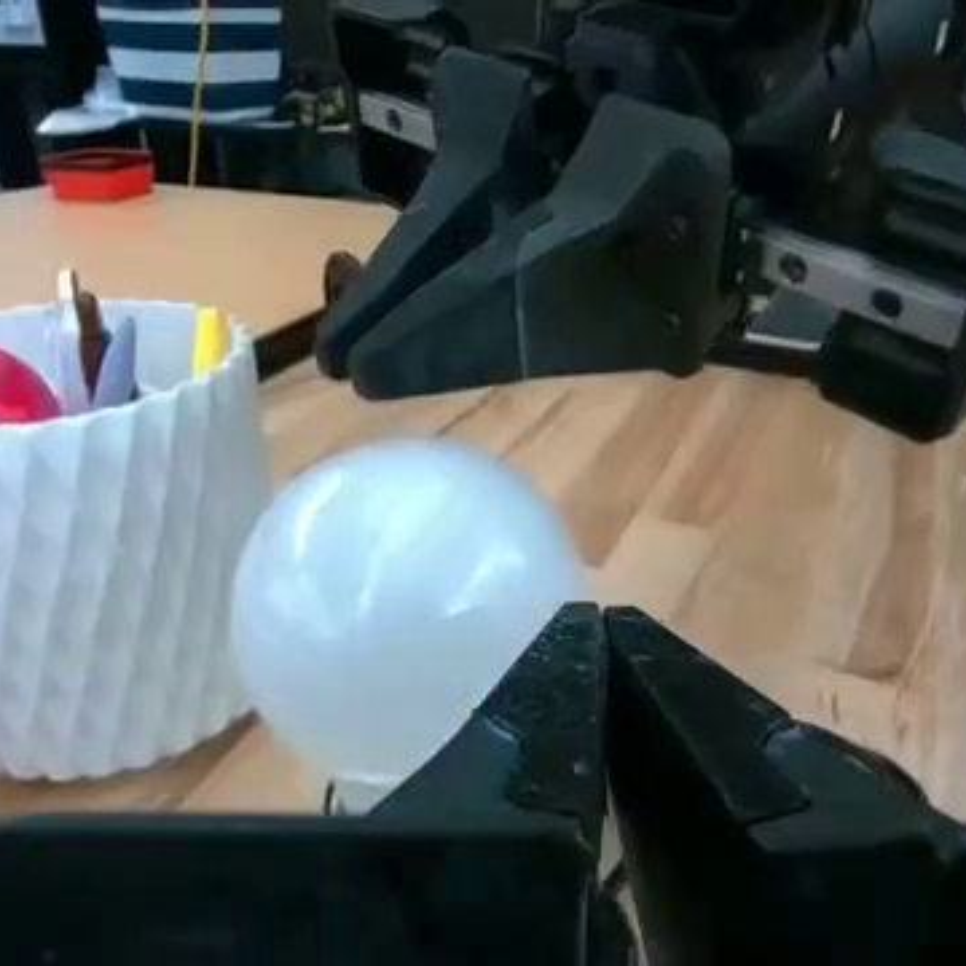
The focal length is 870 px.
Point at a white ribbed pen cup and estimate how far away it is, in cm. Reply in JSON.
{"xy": [55, 532], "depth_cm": 22.4}
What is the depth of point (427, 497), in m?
0.142
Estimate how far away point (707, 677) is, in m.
0.082
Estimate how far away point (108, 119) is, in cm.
238.1
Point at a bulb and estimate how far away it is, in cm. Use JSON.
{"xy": [409, 564], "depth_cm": 13.7}
